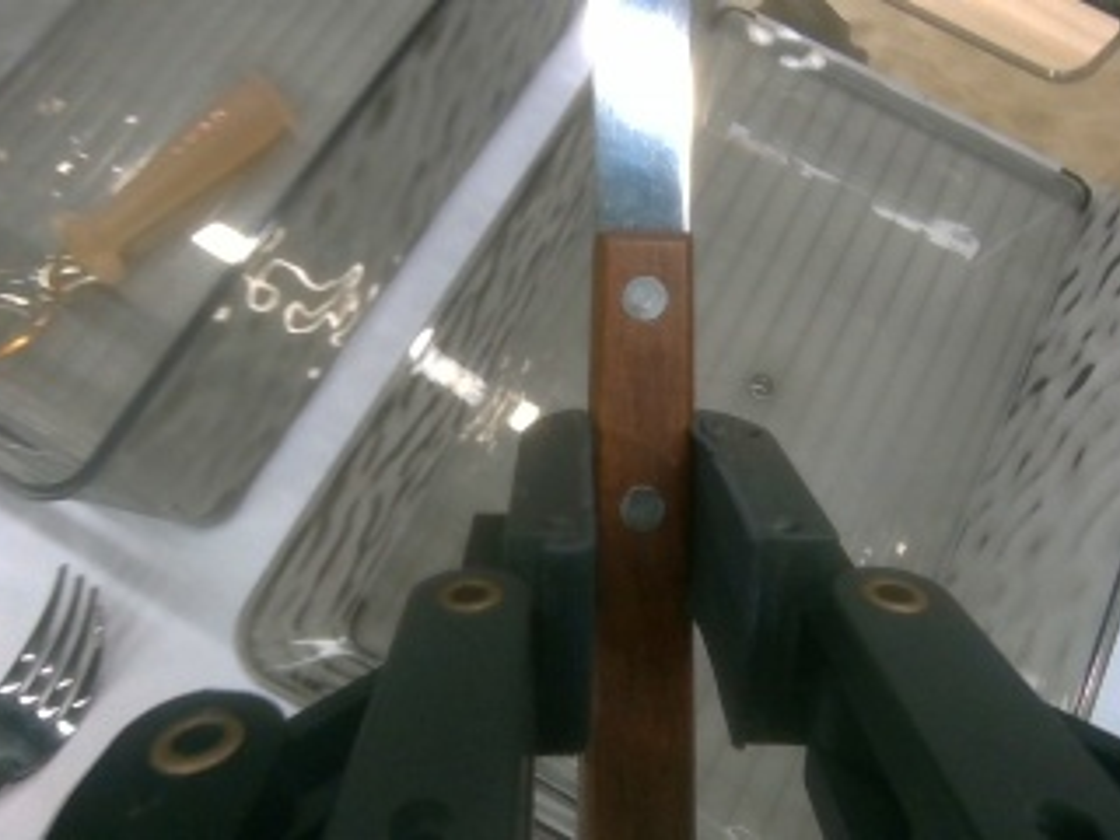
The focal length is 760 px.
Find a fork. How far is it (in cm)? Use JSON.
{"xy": [29, 715], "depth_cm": 20.5}
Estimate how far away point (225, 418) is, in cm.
18.9
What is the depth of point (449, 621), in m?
0.06
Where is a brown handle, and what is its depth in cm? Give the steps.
Location: (243, 124)
Opposite edges: (75, 258), (281, 101)
Apparent size = √((281 − 75)² + (258 − 101)²) = 259 px
Actual size ≈ 7.9 cm
Distance from the camera = focal length × actual size / apparent size = 760 × 7.9 / 259 = 23.2 cm
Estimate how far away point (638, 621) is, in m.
0.09
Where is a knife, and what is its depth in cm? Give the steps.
Location: (638, 757)
Opposite edges: (593, 419), (687, 419)
Apparent size = 687 − 593 = 94 px
Actual size ≈ 1.0 cm
Distance from the camera = focal length × actual size / apparent size = 760 × 1.0 / 94 = 8.1 cm
